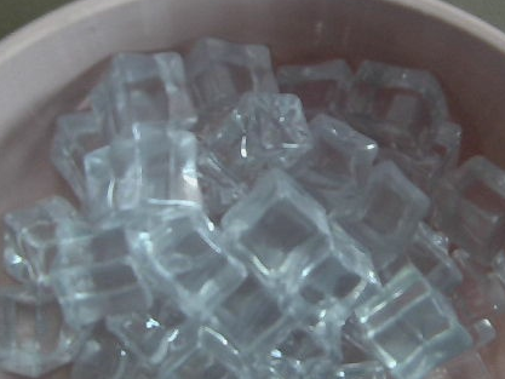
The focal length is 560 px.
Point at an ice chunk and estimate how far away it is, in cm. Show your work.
Pixel: (321, 84)
Edges: (313, 64), (318, 112)
Span in pixels = sqrt((318 - 313)^2 + (112 - 64)^2) = 48 px
Real span: about 1.6 cm
Depth = focal length * real span / span in pixels = 560 * 1.6 / 48 = 18.7 cm
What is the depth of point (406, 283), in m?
0.170
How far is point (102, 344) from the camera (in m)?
0.171
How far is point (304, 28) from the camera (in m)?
0.147
